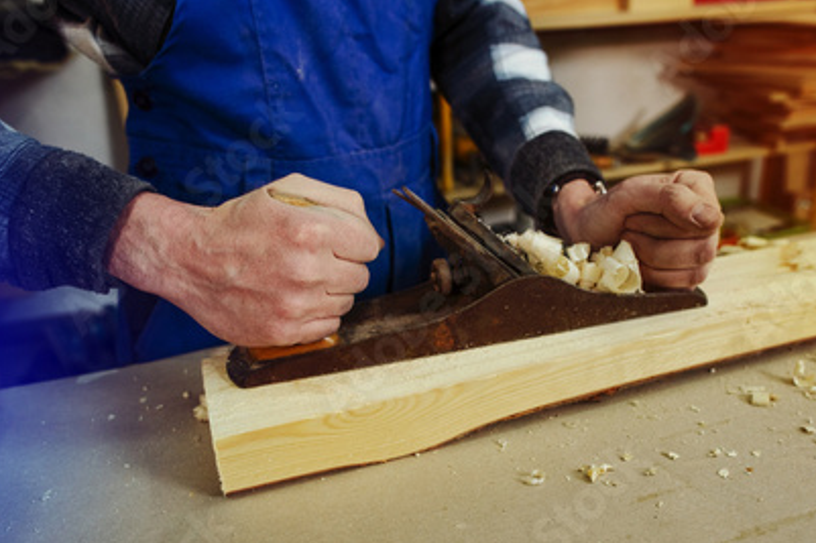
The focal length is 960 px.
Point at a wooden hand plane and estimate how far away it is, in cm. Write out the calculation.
Location: (452, 308)
Opposite edges: (228, 356), (701, 291)
Span in the image = √((701 − 228)² + (356 − 291)²) = 477 px
Actual span ≈ 34.0 cm
Distance from the camera = focal length × actual span / span in the image = 960 × 34.0 / 477 = 68.4 cm
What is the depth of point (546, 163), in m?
0.836
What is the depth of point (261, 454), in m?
0.613
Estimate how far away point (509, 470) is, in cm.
63.4
